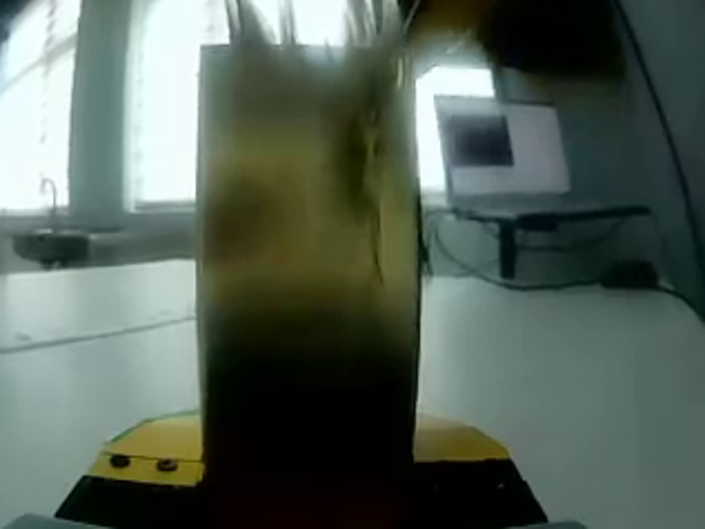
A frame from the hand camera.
The z-distance from the camera to the point at (256, 152) is 6.7cm.
In camera coordinates, the laptop at pixel (508, 154) has a depth of 101.7cm.
As far as I can tell, the mask box at pixel (308, 365) is 6.9cm from the camera.
The camera sees the point at (574, 127) at a depth of 106.1cm.
Relative to the camera, the point at (161, 327) sits at a depth of 50.4cm.
The depth of the point at (610, 63) is 98.6cm.
